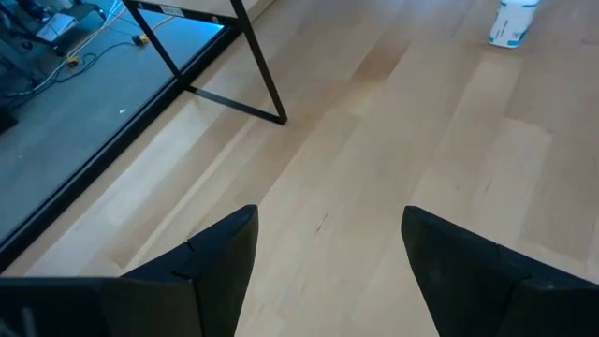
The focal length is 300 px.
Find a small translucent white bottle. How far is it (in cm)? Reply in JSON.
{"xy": [517, 20], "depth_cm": 35.1}
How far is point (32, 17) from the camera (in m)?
2.836
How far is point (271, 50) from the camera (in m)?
0.490
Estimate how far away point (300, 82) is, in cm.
43.3
